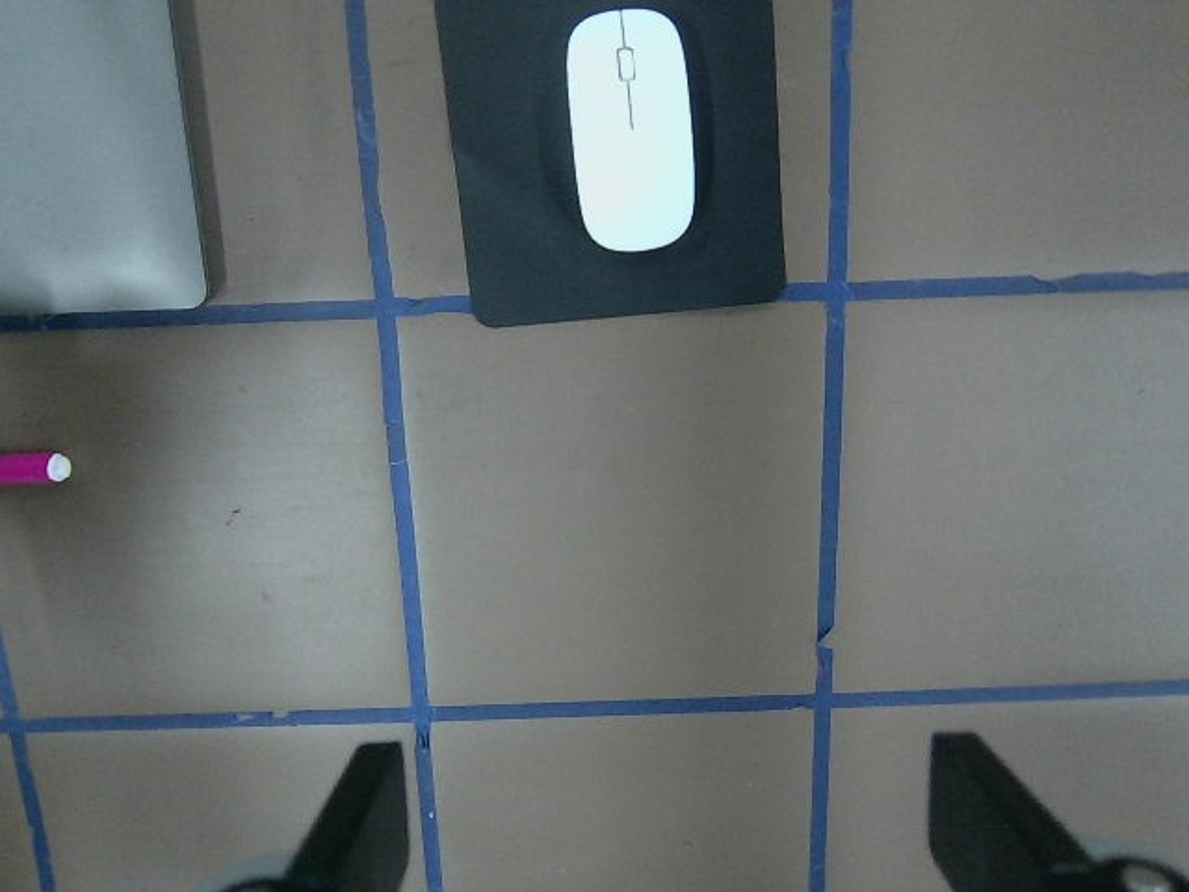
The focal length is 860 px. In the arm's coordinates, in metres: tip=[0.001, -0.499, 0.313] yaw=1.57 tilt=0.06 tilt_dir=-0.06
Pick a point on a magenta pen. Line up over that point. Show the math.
Magenta pen: pixel (23, 469)
Spot straight below the gripper: (623, 451)
Error right in the picture ≈ -0.323 m
Error up in the picture ≈ 0.000 m
Picture right, in the arm's axes = (cos(yaw), sin(yaw)) = (cos(1.57), sin(1.57)) = (0.001, 1.000)
Picture up, in the arm's axes = (-sin(yaw), cos(yaw)) = (-1.000, 0.001)
Move = error right * picture right + error up * picture up = -0.323 * (0.001, 1.000) + 0.000 * (-1.000, 0.001) = (0.000, -0.323) m
Goal = tip + move = (0.001, -0.499) + (0.000, -0.323) = (0.001, -0.822) m
Distance to move = sqrt(0.000^2 + (-0.323)^2) = 0.323 m
Lined up before the move (within 0.02 m)? 0.323 >= 0.02, so no
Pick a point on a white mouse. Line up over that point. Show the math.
White mouse: pixel (625, 56)
Spot straight below the gripper: (623, 451)
Error right in the picture ≈ 0.004 m
Error up in the picture ≈ 0.197 m
Picture right, in the arm's axes = (cos(yaw), sin(yaw)) = (cos(1.57), sin(1.57)) = (0.001, 1.000)
Picture up, in the arm's axes = (-sin(yaw), cos(yaw)) = (-1.000, 0.001)
Move = error right * picture right + error up * picture up = 0.004 * (0.001, 1.000) + 0.197 * (-1.000, 0.001) = (-0.197, 0.004) m
Goal = tip + move = (0.001, -0.499) + (-0.197, 0.004) = (-0.196, -0.495) m
Distance to move = sqrt((-0.197)^2 + 0.004^2) = 0.197 m
Lined up before the move (within 0.02 m)? 0.197 >= 0.02, so no
